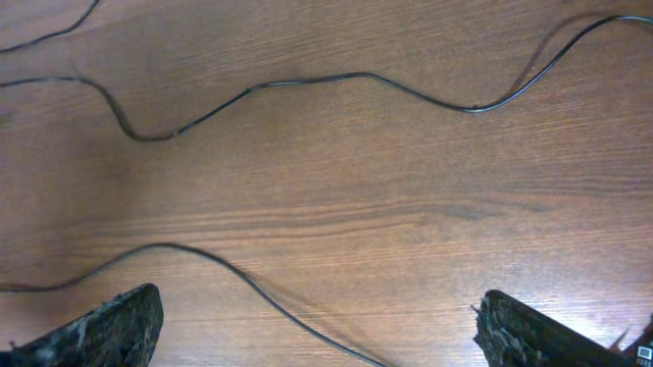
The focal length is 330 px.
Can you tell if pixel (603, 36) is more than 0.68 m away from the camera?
No
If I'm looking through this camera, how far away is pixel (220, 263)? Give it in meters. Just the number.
0.324
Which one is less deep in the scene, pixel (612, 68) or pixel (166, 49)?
pixel (612, 68)
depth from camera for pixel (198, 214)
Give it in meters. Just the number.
0.336
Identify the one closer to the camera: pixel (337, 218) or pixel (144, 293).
pixel (144, 293)
